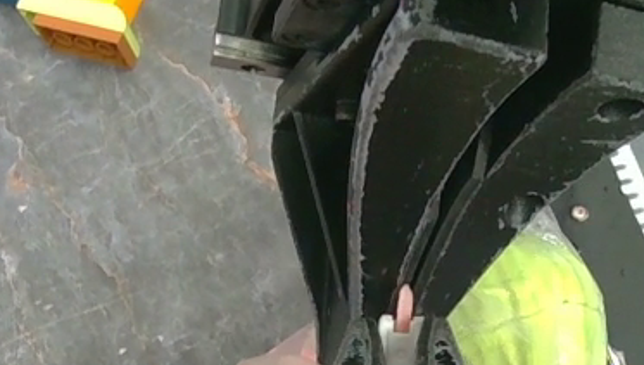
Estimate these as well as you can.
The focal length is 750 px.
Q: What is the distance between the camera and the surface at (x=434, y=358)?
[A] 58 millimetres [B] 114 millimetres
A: B
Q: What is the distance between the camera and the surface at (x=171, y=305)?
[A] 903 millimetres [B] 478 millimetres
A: B
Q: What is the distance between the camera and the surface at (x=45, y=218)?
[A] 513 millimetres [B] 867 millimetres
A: A
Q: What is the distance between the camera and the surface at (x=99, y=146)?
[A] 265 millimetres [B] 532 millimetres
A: B
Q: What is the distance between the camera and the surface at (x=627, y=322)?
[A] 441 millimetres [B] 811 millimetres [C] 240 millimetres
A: A
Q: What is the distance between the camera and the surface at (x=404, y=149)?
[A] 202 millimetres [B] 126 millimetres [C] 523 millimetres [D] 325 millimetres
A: B
